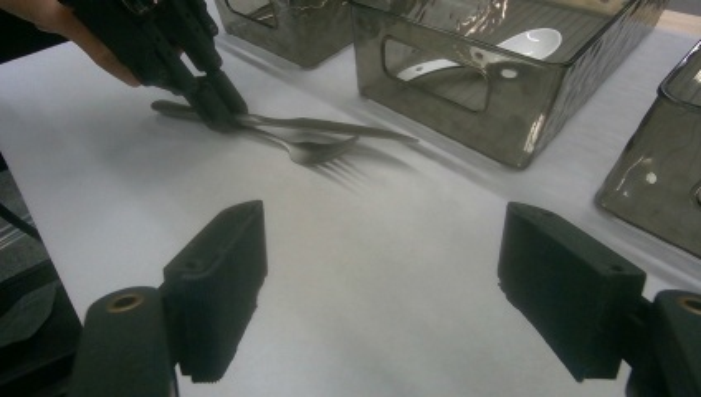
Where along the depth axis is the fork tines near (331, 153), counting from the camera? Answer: Approximately 0.260 m.
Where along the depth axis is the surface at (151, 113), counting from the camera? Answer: Approximately 0.313 m.
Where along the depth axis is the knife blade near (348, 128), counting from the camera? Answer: Approximately 0.262 m.
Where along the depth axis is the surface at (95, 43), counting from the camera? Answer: Approximately 0.208 m.
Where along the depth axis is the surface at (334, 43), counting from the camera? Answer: Approximately 0.342 m.
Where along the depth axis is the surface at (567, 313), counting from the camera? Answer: Approximately 0.075 m.
